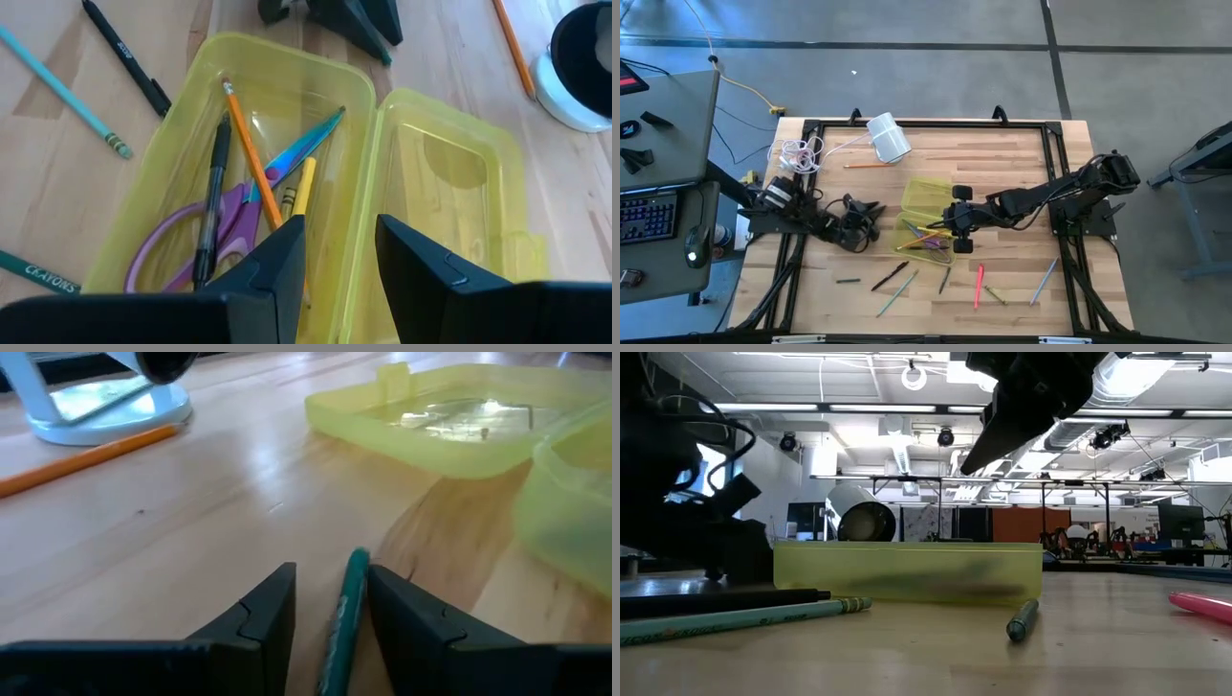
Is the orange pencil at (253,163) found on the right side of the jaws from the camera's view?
no
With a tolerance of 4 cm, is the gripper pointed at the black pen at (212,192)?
no
